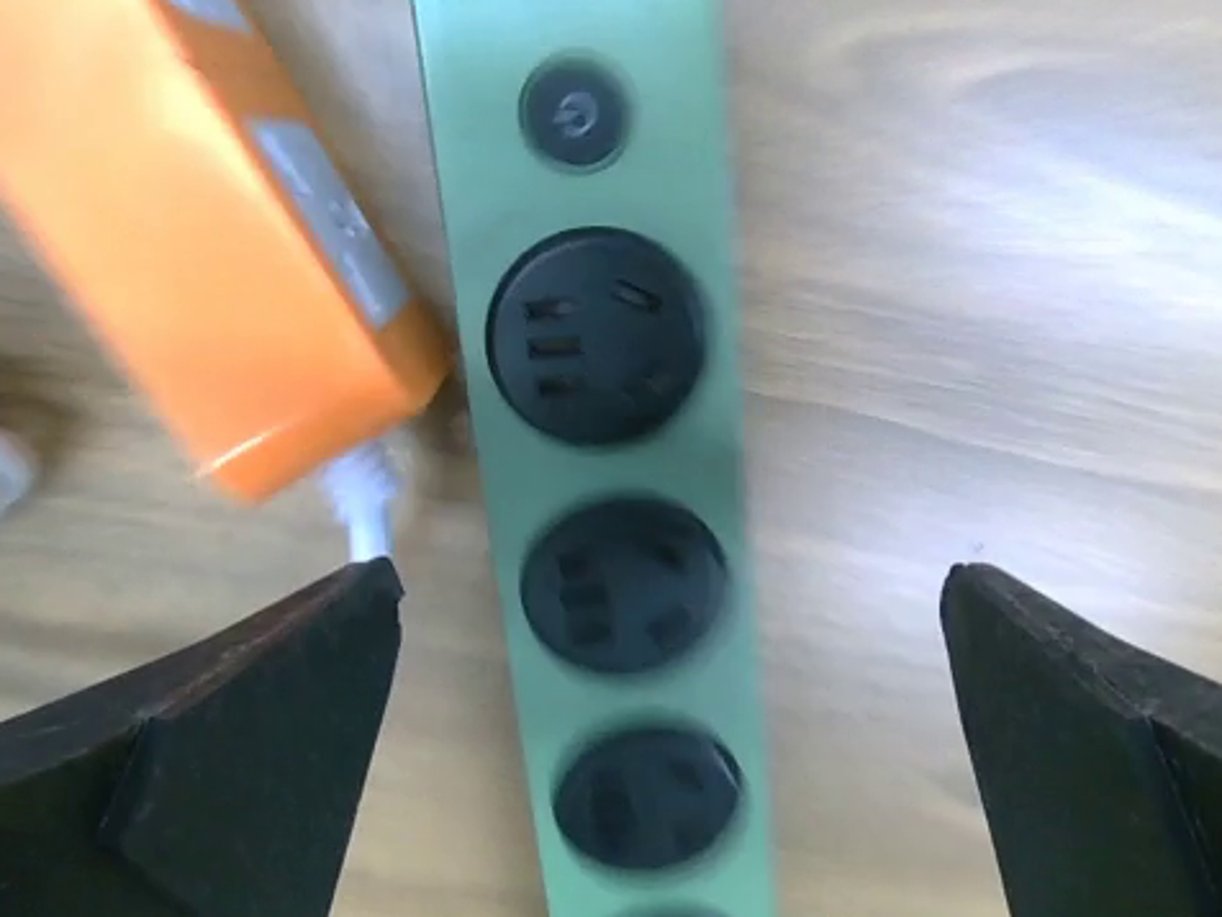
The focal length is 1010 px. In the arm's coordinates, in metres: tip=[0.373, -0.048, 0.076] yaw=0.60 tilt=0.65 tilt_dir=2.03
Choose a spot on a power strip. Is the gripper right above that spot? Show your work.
Power strip: at (614, 484)
Where the gripper would land: (658, 514)
Gap right in the picture ≈ -0.007 m
Gap up in the picture ≈ 0.005 m
Picture right, in the arm's axes = (cos(yaw), sin(yaw)) = (cos(0.60), sin(0.60)) = (0.825, 0.565)
Picture up, in the arm's axes = (-sin(yaw), cos(yaw)) = (-0.565, 0.825)
Move = gap right · picture right + gap up · picture up = -0.007 · (0.825, 0.565) + 0.005 · (-0.565, 0.825) = (-0.009, 0.000) m
Target = tip + move = (0.373, -0.048) + (-0.009, 0.000) = (0.364, -0.048) m
Length of the move = √((-0.009)² + 0.000²) = 0.009 m
Lined up (within 0.02 m)? 0.009 < 0.02, so yes
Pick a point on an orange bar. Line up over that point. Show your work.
Orange bar: at (165, 175)
Where the gripper would land: (658, 514)
Gap right in the picture ≈ -0.071 m
Gap up in the picture ≈ 0.059 m
Picture right, in the arm's axes = (cos(yaw), sin(yaw)) = (cos(0.60), sin(0.60)) = (0.825, 0.565)
Picture up, in the arm's axes = (-sin(yaw), cos(yaw)) = (-0.565, 0.825)
Move = gap right · picture right + gap up · picture up = -0.071 · (0.825, 0.565) + 0.059 · (-0.565, 0.825) = (-0.092, 0.009) m
Target = tip + move = (0.373, -0.048) + (-0.092, 0.009) = (0.281, -0.039) m
Length of the move = √((-0.092)² + 0.009²) = 0.092 m
Lined up before moving (within 0.02 m)? 0.092 ≥ 0.02, so no
